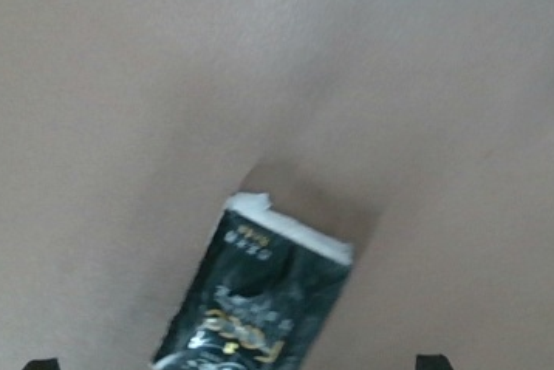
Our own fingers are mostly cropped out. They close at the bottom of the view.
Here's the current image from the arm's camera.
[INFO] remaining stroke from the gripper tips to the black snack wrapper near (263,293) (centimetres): 6
